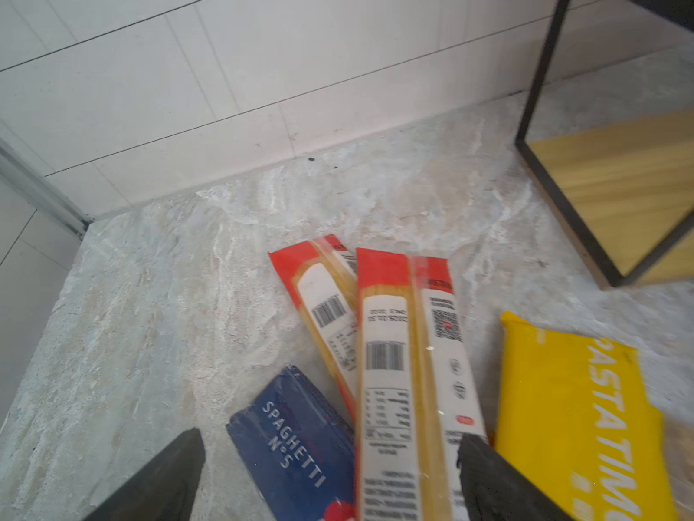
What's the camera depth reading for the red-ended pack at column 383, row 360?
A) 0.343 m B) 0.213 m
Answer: B)
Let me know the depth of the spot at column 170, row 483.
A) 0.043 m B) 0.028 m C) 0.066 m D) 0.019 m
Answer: C)
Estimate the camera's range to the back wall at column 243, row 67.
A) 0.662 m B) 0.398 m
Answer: B)
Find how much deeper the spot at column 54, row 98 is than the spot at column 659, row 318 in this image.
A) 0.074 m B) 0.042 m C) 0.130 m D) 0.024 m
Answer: C)
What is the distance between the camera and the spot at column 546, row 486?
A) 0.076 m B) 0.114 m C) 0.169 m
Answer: C)
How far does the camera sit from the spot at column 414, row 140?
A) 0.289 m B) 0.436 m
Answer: B)
